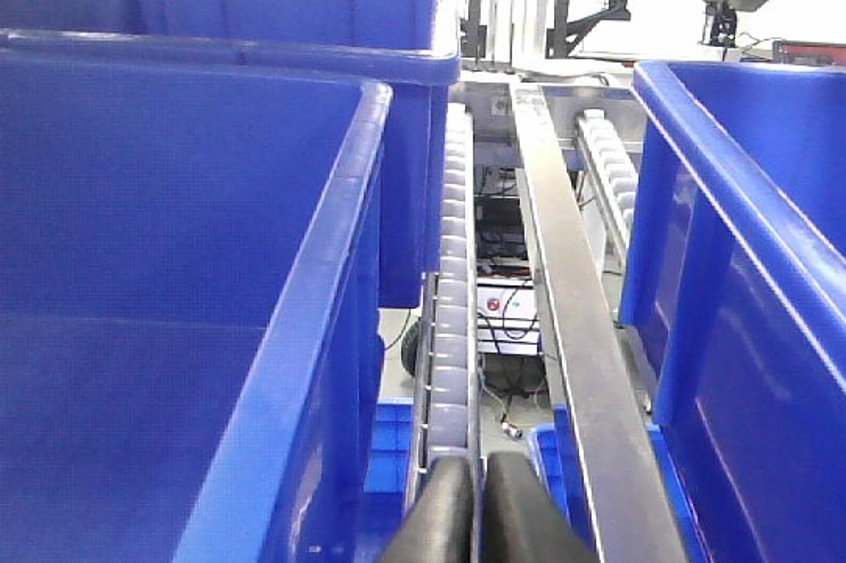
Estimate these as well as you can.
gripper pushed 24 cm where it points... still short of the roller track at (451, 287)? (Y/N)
Y
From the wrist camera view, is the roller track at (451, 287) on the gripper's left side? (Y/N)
Y
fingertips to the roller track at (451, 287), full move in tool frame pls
left: 1.6 cm; down: 11.7 cm; forward: 43.0 cm
